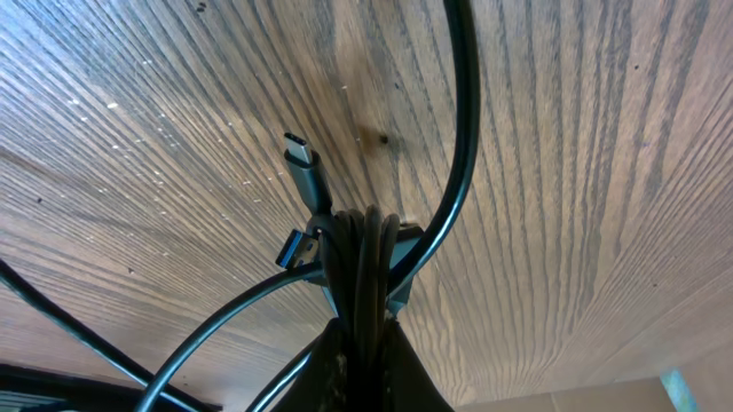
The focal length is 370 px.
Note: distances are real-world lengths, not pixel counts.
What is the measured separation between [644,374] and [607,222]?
722 mm

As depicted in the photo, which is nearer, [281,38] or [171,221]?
[281,38]

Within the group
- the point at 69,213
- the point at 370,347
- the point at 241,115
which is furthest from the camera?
the point at 69,213

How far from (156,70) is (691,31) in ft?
0.55

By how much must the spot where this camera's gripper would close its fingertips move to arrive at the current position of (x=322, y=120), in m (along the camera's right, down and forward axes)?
(-0.015, -0.064, 0.037)

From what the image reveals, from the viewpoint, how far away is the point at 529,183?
17.4 cm

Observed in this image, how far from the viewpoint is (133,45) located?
10.4cm

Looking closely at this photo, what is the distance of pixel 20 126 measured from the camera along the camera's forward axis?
0.12 m

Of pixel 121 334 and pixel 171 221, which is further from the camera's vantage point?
pixel 121 334

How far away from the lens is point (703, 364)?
24.33 inches

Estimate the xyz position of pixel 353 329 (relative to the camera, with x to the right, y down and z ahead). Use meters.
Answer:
(-0.003, 0.028, 0.085)

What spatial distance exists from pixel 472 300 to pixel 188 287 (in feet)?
0.67

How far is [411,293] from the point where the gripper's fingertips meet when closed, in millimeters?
179

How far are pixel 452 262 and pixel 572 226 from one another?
0.234 ft

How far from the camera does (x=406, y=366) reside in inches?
2.69

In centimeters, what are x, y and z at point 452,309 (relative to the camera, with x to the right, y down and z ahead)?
(6.9, 8.4, 30.4)

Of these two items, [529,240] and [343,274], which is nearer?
[343,274]

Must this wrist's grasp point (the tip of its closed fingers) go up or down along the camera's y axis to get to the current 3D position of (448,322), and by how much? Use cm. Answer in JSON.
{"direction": "down", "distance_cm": 6.9}

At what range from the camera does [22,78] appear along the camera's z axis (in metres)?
0.11

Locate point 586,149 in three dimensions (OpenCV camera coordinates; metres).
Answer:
(0.094, -0.025, 0.158)

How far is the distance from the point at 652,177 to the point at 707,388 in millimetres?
702

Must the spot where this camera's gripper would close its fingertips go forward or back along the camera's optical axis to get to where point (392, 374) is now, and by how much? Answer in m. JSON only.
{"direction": "back", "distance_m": 0.029}

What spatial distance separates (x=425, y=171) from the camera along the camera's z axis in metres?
0.16

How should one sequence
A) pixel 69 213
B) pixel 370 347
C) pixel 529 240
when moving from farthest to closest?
pixel 529 240, pixel 69 213, pixel 370 347

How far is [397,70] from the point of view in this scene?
0.12 metres

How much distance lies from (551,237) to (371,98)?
0.501ft

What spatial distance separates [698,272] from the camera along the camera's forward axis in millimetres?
292
